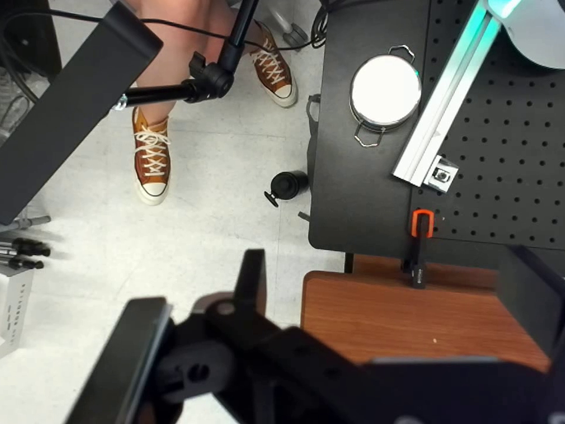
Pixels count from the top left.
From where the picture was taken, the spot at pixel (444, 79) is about 54.5 centimeters away.
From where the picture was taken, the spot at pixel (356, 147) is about 62.2 centimeters away.
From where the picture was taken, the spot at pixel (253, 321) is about 11.0 centimeters away.
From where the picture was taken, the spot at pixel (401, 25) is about 58.4 centimeters away.
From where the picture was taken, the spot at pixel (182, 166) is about 155.0 centimeters away.
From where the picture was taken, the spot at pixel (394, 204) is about 62.1 centimeters away.
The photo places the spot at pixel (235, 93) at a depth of 149.0 centimeters.
